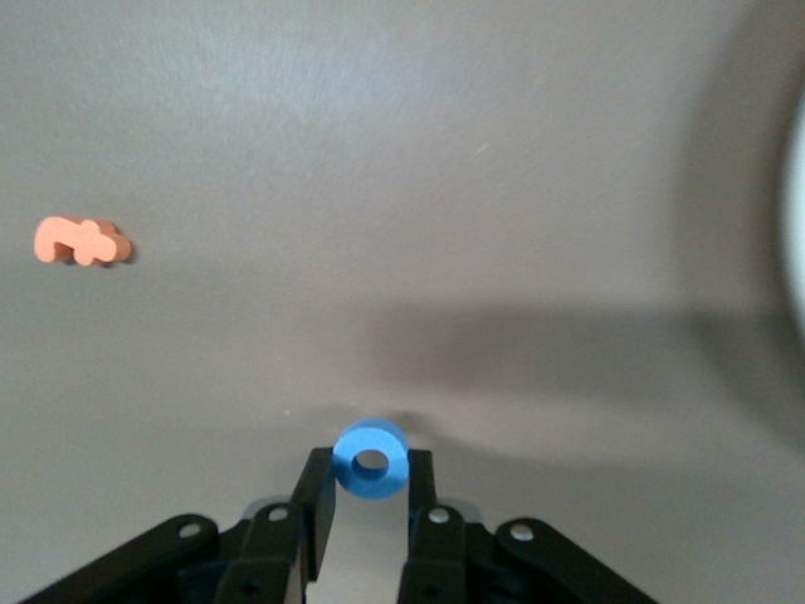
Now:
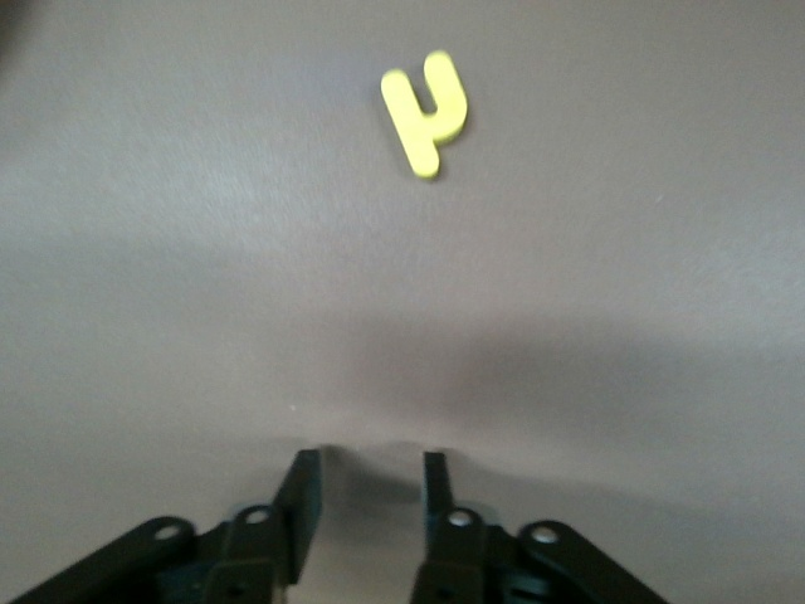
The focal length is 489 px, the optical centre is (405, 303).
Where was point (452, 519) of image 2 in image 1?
on the gripper
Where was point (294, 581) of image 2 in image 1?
on the gripper
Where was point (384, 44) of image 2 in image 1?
out of view
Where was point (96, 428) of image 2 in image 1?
out of view
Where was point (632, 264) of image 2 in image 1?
out of view
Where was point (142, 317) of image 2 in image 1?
out of view
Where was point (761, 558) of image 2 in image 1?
out of view
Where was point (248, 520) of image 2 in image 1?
on the gripper
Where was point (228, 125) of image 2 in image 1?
out of view
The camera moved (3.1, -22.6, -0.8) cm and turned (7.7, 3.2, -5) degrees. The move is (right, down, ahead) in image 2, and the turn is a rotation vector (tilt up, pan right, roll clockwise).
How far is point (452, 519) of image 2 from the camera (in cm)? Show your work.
In image 1: it moves with the camera, so can't triangulate
Depth ≈ 11.6 cm
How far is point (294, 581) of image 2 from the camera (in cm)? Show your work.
In image 1: it moves with the camera, so can't triangulate
Depth ≈ 12.7 cm
